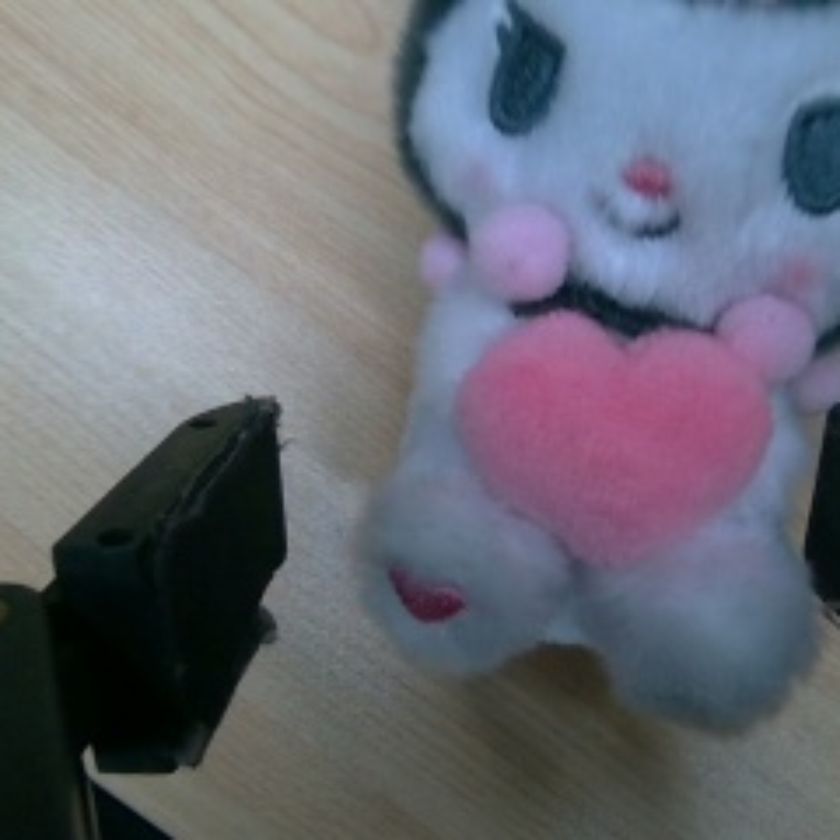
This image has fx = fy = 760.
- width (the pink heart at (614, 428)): 0.026 meters
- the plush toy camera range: 0.074 meters
